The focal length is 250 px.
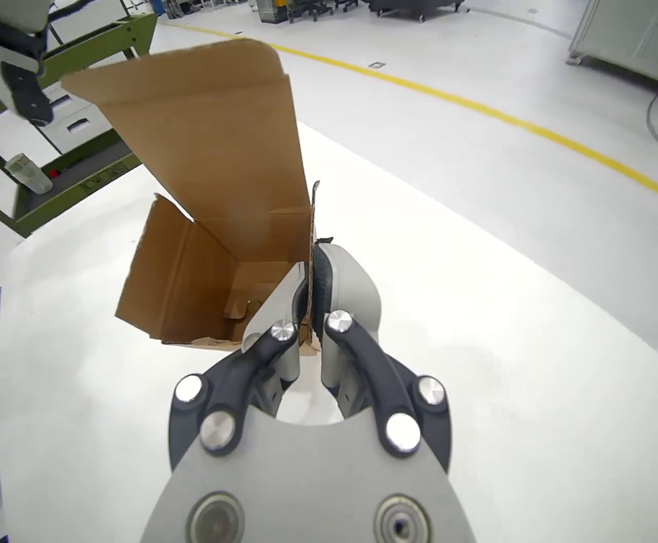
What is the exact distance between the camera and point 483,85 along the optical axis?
1.670 meters

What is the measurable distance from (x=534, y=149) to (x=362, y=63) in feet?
5.359

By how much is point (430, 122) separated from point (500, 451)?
1749 millimetres

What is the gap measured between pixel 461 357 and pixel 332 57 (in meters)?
2.870

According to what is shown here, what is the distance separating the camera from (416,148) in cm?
136.2

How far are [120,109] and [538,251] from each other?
49.60 inches

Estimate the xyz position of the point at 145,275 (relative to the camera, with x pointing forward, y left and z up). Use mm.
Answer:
(125, 90, -6)

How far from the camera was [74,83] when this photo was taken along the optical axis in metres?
0.075

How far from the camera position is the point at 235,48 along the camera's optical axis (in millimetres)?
69

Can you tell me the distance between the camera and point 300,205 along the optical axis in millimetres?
143

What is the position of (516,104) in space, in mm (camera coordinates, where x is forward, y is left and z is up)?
(1493, -1304, 1046)

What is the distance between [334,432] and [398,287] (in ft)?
0.716

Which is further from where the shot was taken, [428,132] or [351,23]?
[351,23]

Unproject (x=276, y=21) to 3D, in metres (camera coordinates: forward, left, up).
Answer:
(3.083, 0.552, 3.220)

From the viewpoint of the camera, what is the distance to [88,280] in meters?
0.339

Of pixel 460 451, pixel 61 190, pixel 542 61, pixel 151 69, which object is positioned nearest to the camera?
pixel 151 69

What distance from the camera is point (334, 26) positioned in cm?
275.6

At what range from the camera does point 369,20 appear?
2.785 meters

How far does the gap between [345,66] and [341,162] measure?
2.354 m

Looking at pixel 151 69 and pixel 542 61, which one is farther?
pixel 542 61

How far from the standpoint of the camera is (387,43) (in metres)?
2.296

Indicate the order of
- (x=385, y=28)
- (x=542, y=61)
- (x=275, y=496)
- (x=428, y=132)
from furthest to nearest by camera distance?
1. (x=385, y=28)
2. (x=542, y=61)
3. (x=428, y=132)
4. (x=275, y=496)

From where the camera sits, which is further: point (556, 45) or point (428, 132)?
point (556, 45)
